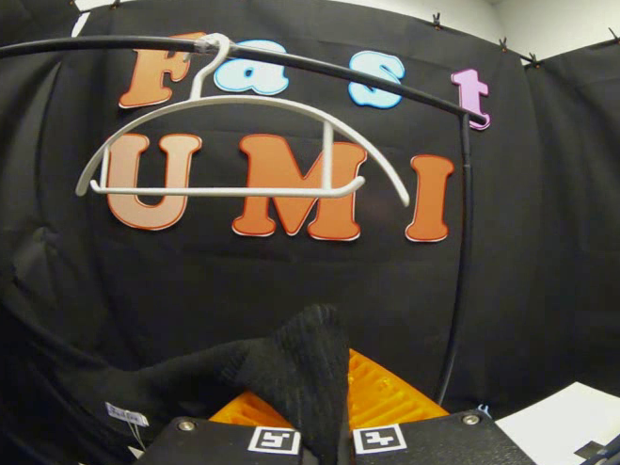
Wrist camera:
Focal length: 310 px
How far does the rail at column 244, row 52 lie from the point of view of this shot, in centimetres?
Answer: 29.2
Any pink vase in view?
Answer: no
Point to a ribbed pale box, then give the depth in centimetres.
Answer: ribbed pale box not visible
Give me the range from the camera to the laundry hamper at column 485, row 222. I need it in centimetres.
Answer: not in view
